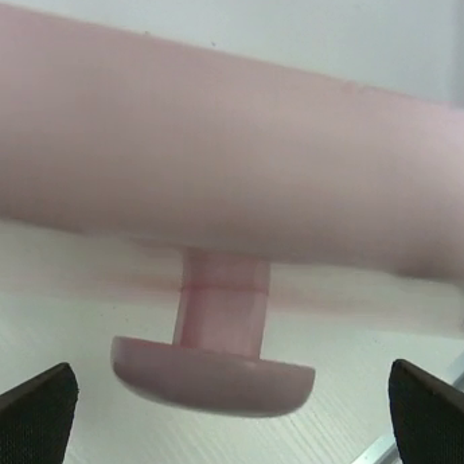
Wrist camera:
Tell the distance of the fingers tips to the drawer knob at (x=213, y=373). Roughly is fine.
The gap between the jaw tips and the drawer knob at (x=213, y=373) is about 26 mm.
